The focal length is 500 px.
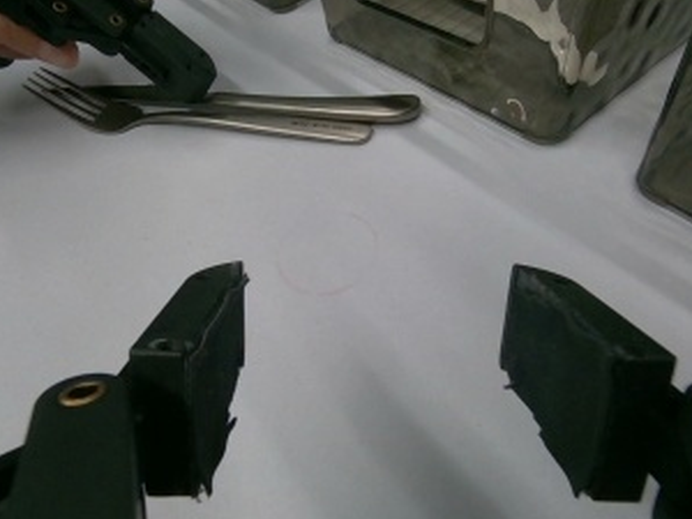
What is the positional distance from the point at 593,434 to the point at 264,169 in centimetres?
18.1

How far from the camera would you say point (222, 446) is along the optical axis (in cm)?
8.1

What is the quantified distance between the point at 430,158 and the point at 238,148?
0.297 ft

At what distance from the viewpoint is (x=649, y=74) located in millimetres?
215

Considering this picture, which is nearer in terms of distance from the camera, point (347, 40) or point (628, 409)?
point (628, 409)

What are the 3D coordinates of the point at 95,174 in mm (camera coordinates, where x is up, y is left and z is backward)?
(43, 126, -247)

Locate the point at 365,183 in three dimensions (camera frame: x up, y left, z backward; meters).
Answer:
(0.031, -0.008, -0.208)

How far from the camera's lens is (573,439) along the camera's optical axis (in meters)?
0.078

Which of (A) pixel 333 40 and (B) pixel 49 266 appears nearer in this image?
(B) pixel 49 266

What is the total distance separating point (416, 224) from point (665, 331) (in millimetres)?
86

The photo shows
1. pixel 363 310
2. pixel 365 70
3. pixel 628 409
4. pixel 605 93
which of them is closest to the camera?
pixel 628 409

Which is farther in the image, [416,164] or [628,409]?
[416,164]

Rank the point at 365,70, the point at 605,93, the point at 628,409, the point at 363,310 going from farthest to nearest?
the point at 365,70 > the point at 605,93 > the point at 363,310 > the point at 628,409

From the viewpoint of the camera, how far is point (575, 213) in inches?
7.13

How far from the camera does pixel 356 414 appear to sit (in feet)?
0.501

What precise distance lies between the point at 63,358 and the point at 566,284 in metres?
0.177

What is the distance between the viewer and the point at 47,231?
0.749 ft

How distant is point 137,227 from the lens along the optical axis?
8.59 inches

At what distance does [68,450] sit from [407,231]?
0.149 meters

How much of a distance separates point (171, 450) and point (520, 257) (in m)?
0.138

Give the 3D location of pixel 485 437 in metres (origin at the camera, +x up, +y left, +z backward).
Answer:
(-0.050, -0.039, -0.142)

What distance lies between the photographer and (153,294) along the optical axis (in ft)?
0.638

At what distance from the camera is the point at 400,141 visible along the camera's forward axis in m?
0.219
